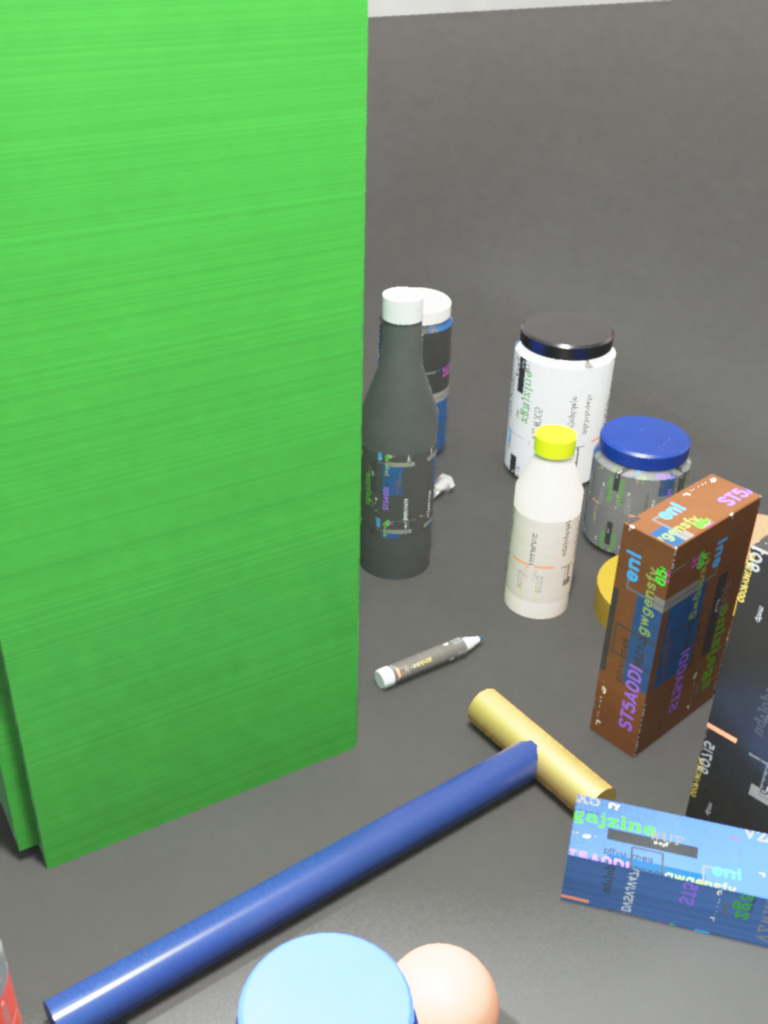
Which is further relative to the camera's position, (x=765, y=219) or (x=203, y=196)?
(x=765, y=219)

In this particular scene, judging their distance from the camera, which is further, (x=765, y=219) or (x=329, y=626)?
(x=765, y=219)

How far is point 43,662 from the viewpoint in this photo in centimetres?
55.5

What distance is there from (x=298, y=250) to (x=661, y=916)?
1.341ft

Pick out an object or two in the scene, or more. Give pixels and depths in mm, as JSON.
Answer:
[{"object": "hammer", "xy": [334, 866], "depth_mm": 602}, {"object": "box", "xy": [671, 610], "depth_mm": 655}]

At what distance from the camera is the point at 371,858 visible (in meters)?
0.613

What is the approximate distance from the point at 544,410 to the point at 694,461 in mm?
192

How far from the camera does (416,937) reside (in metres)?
0.592

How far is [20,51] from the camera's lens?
0.416m

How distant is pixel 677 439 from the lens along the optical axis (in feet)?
2.892

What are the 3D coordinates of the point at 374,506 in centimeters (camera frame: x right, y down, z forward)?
(-0.7, -0.4, 84.7)

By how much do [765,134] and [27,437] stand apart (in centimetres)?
218.2

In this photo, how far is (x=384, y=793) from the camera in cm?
68.0

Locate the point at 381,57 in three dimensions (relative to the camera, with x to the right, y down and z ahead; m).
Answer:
(-0.007, -1.255, 2.986)

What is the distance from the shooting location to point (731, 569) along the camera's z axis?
0.692 meters

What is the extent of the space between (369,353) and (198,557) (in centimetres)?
72.4

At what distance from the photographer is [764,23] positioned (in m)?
3.766

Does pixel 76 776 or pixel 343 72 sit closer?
pixel 343 72
